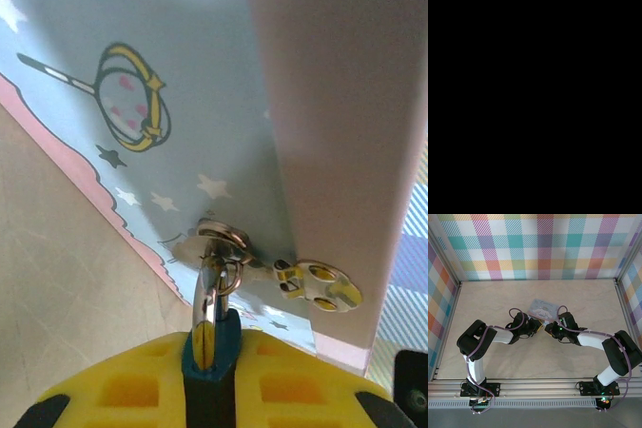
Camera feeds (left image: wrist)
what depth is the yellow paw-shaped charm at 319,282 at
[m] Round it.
0.07
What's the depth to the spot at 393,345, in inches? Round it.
24
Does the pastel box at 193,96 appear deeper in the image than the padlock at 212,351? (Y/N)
N
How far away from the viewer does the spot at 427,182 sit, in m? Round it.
0.63
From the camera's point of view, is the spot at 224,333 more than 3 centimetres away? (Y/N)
Y
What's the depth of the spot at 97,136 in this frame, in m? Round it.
0.07
